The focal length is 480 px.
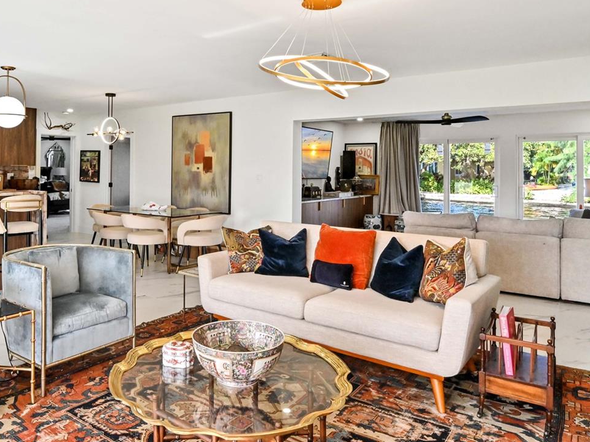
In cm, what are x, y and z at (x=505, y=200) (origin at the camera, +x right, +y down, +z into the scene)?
(376, -40, 940)

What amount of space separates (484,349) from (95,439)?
7.12ft

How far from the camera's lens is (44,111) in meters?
8.39

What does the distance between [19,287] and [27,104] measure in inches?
227

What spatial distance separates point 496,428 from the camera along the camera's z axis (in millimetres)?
2843

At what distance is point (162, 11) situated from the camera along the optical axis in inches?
127

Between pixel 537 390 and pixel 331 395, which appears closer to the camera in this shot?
pixel 331 395

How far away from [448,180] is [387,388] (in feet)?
24.4

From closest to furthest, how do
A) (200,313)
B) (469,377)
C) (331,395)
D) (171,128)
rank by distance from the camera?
1. (331,395)
2. (469,377)
3. (200,313)
4. (171,128)

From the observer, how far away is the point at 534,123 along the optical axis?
9.09m

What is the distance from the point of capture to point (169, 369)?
2.24 metres

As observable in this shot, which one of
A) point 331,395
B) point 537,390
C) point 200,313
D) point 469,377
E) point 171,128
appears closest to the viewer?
point 331,395

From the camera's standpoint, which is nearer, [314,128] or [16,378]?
[16,378]

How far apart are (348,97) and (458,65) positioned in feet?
4.55

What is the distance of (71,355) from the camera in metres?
2.94

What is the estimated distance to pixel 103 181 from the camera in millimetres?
9614

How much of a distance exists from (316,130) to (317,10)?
608 centimetres

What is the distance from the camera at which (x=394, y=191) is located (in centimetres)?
1020

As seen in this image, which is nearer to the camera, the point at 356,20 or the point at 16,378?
the point at 16,378

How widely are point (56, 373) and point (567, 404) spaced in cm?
318

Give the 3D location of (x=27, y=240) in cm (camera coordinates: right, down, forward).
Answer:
(-308, 23, 517)

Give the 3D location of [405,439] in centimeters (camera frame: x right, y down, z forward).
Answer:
(54, 111, 264)

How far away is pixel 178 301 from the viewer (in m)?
4.97
